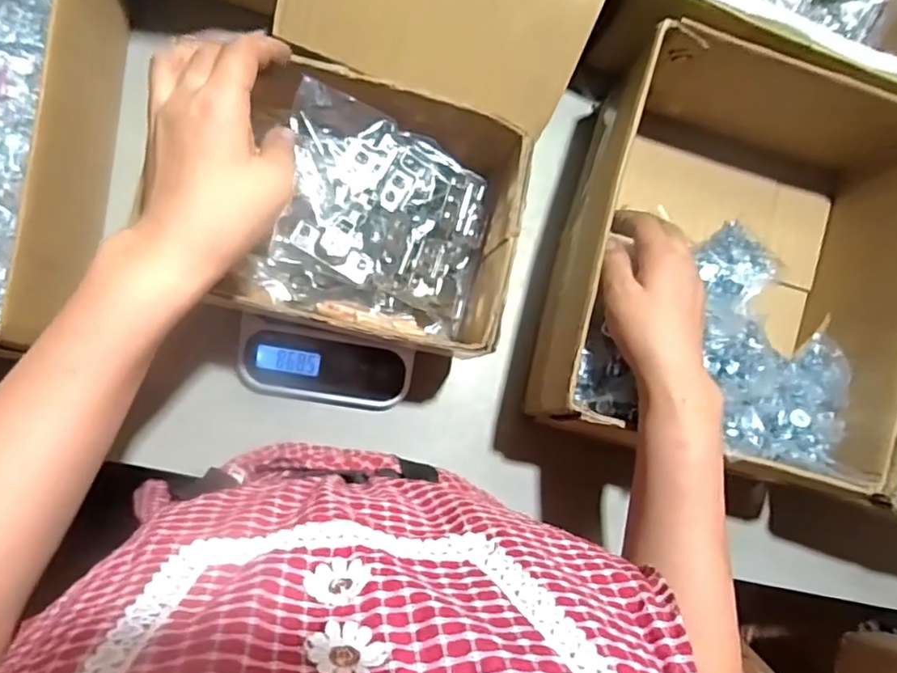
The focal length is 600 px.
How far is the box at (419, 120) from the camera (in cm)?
44.6
